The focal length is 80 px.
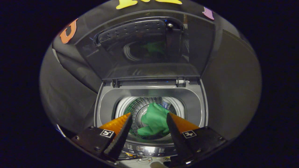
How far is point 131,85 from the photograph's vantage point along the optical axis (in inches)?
9.07

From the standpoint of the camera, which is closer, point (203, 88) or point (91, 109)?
point (203, 88)

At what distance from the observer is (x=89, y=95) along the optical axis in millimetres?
697

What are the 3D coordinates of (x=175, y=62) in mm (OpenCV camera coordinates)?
(59, -64, 173)

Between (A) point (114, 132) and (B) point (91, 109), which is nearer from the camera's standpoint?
(A) point (114, 132)

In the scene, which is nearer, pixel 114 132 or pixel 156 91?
pixel 114 132

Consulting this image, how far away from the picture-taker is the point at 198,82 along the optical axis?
0.206 metres

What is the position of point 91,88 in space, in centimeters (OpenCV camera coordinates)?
(-77.0, 5.3, 73.6)

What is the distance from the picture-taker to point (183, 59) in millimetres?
162

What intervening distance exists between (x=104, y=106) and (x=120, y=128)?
6.72 inches

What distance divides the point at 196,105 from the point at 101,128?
0.772ft

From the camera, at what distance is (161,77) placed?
8.77 inches

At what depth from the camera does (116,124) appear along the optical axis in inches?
3.73

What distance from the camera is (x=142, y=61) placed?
0.176 meters

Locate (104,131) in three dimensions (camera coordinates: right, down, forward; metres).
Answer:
(-0.060, 0.069, 0.061)

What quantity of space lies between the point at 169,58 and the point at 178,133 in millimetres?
174

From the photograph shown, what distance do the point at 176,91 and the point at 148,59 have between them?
0.130m

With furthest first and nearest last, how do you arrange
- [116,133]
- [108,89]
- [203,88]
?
[108,89] > [203,88] > [116,133]

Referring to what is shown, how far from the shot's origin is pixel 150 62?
18.0 centimetres

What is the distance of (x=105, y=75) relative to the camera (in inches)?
8.86

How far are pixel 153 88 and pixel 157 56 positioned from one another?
102mm

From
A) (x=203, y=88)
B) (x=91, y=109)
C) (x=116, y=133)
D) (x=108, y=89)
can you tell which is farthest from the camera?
(x=91, y=109)

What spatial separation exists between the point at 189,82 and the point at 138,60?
166 millimetres
